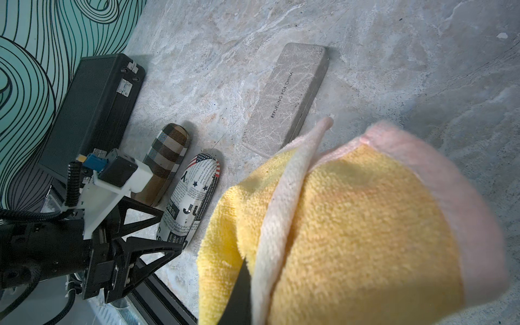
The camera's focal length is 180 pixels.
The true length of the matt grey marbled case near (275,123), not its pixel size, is 16.5 cm.
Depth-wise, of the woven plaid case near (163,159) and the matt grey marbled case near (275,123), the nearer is the matt grey marbled case.
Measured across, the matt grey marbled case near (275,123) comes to 7.2 cm.
